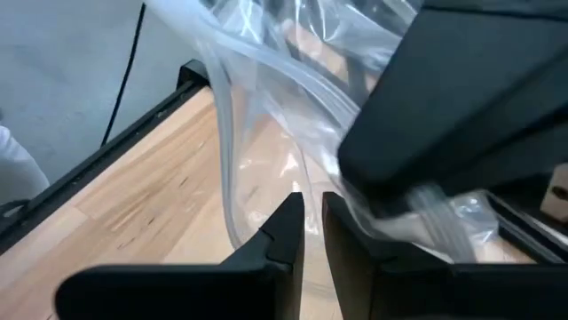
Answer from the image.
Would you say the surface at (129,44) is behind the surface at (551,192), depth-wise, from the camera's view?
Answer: Yes.
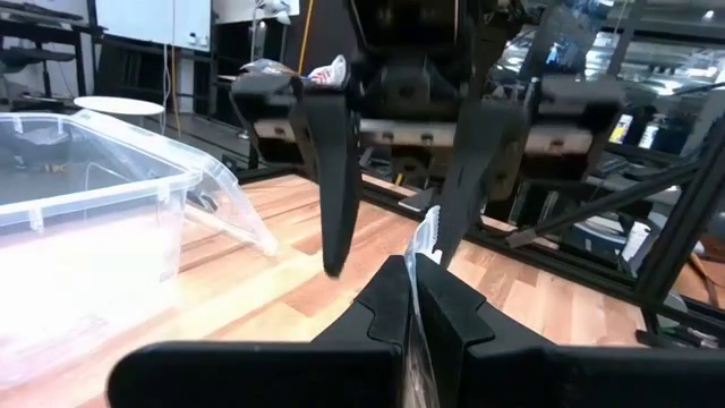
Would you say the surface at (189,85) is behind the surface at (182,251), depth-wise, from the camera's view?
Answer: Yes.
